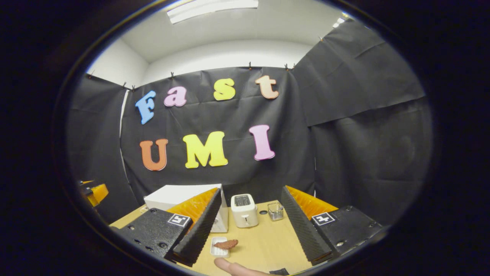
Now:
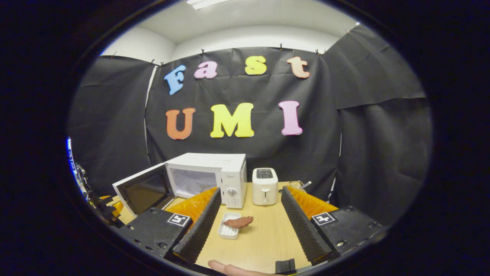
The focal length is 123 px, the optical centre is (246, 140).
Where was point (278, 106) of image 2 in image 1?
[248, 132]
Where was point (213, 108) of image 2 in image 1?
[184, 138]
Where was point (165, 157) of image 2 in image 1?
[146, 188]
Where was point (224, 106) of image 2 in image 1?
[195, 136]
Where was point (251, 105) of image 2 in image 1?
[222, 134]
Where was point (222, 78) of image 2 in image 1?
[191, 105]
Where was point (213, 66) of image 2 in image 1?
[182, 92]
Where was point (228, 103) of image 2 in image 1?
[199, 132]
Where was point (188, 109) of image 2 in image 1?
[161, 140]
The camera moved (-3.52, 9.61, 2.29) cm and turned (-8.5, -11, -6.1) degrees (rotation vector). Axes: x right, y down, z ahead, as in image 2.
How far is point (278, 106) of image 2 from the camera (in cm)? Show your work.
In image 1: (248, 132)
Lens distortion: too large to triangulate
Estimated depth ≈ 91.5 cm
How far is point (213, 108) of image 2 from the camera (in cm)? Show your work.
In image 1: (184, 138)
Lens distortion: too large to triangulate
Estimated depth ≈ 96.2 cm
